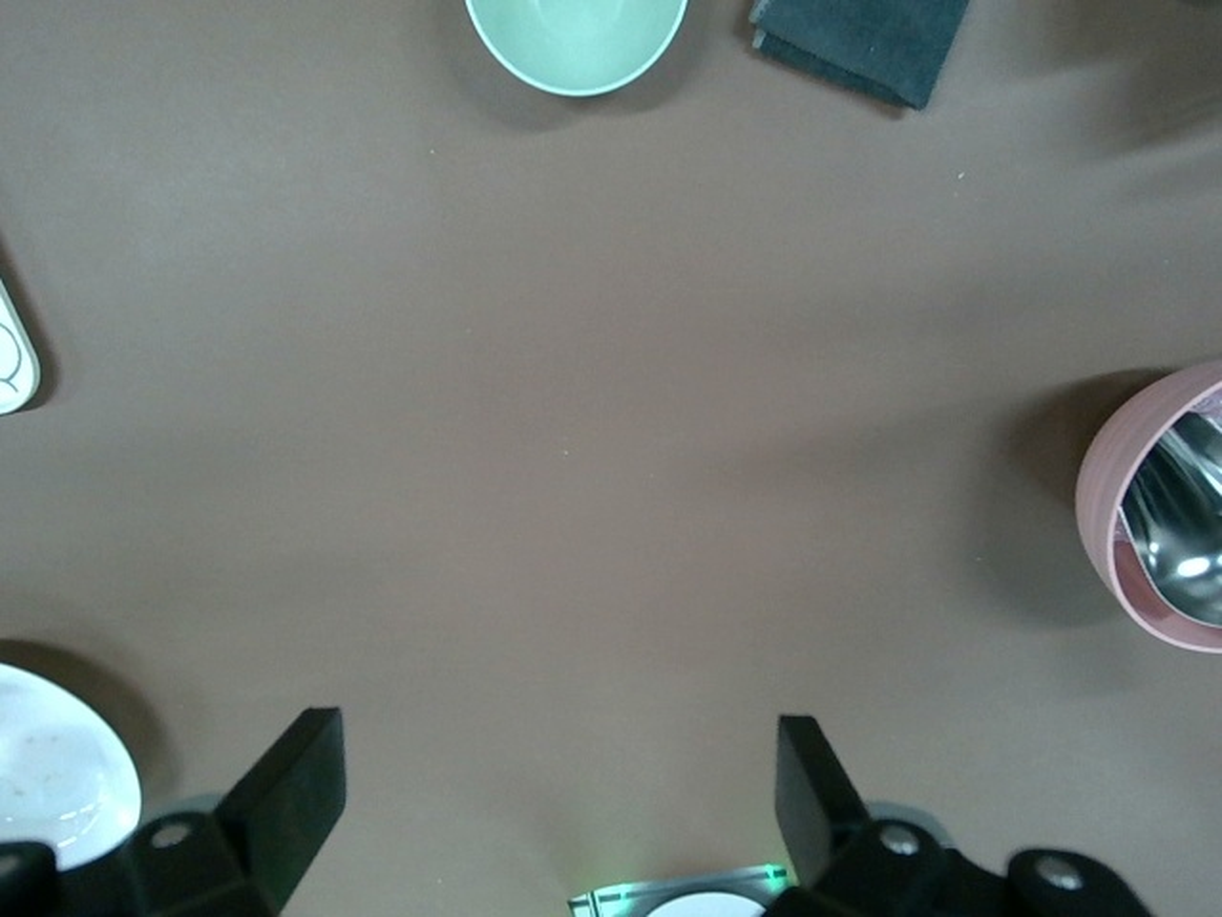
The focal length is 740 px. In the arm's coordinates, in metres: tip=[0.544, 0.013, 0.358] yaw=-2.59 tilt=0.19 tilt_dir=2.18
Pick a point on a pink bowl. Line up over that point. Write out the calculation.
Pink bowl: at (1135, 428)
Going straight down, the gripper lands at: (588, 393)
Error right in the image: about 0.339 m
Error up in the image: about -0.015 m
Image right, in the arm's axes = (cos(yaw), sin(yaw)) = (cos(-2.59), sin(-2.59)) = (-0.852, -0.524)
Image up, in the arm's axes = (-sin(yaw), cos(yaw)) = (0.524, -0.852)
Move = error right * image right + error up * image up = 0.339 * (-0.852, -0.524) + (-0.015) * (0.524, -0.852) = (-0.297, -0.165) m
Goal = tip + move = (0.544, 0.013) + (-0.297, -0.165) = (0.247, -0.152) m
Length of the move = sqrt((-0.297)^2 + (-0.165)^2) = 0.340 m
Lined up to begin with (within 0.02 m)? 0.340 >= 0.02, so no
